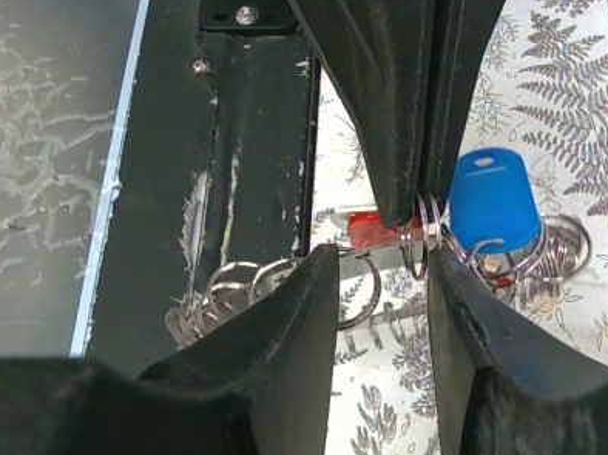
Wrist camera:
Q1. Turn the photo upside down with a half-turn. Is the red tag near <368, 233> then to the right or left of the blue tag near <491, 198>?
A1. right

Q2. A list of the two items meant to run from right to left was accidentally written left to right. Which item heads that mistaken list, the red tag near <368, 233> or the blue tag near <491, 198>?
A2. the red tag

